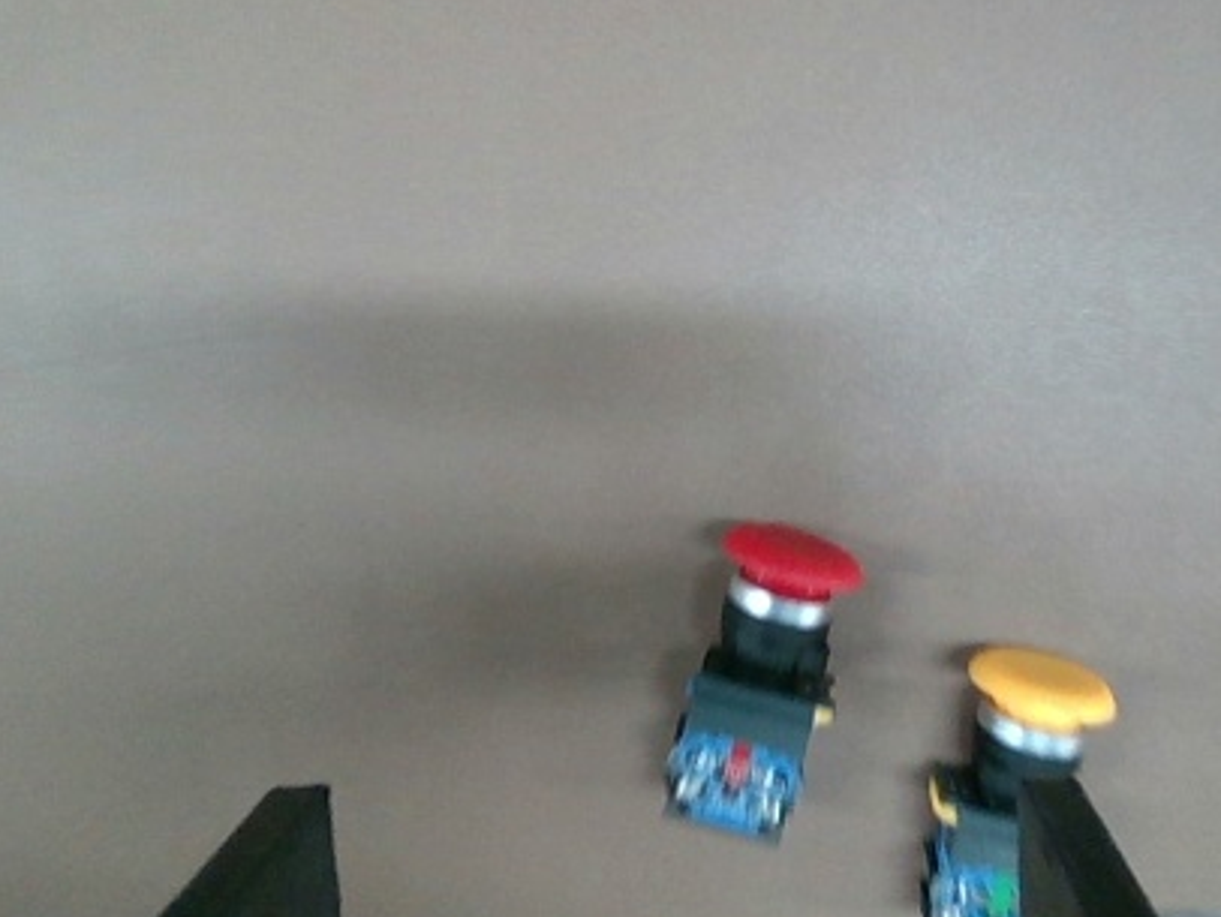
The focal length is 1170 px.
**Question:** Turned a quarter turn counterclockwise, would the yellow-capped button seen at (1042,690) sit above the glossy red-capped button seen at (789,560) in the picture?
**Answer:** yes

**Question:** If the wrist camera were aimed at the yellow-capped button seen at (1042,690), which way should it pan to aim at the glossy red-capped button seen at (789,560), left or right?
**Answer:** left

